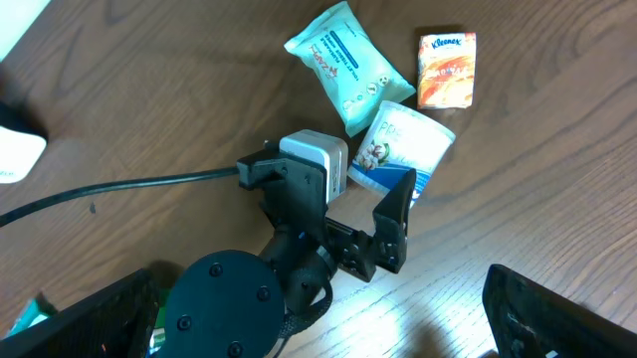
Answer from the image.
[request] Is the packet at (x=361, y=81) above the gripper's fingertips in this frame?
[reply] Yes
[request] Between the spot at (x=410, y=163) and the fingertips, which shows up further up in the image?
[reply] The spot at (x=410, y=163)
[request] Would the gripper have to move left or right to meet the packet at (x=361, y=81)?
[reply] Right
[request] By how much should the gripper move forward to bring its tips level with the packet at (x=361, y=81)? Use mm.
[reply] 288 millimeters
